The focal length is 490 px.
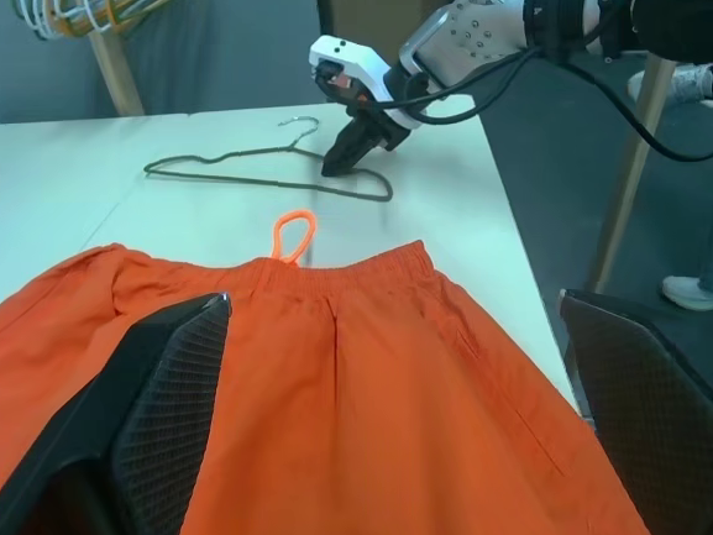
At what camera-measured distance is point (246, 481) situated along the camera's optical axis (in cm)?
23.4

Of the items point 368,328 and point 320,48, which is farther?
point 320,48

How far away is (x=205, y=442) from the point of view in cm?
8.7

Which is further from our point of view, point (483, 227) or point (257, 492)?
point (483, 227)

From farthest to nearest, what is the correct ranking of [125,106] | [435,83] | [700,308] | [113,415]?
[700,308]
[125,106]
[435,83]
[113,415]

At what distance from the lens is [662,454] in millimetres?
71

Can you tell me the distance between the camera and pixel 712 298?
127.1 cm

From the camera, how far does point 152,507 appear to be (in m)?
0.07

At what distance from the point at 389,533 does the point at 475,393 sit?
0.09 meters

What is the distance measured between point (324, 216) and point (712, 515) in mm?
393

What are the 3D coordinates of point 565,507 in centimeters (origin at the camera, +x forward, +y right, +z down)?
(20.9, 9.0, 10.3)

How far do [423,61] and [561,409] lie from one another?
11.22 inches

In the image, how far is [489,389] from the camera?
0.856 feet

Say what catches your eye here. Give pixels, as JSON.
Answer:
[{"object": "hanger", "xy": [258, 152]}]

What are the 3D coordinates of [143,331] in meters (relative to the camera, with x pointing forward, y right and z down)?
(0.076, -0.033, 0.010)

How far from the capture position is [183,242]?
429 mm

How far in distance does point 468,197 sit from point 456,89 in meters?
0.10

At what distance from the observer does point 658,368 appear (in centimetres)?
7.3
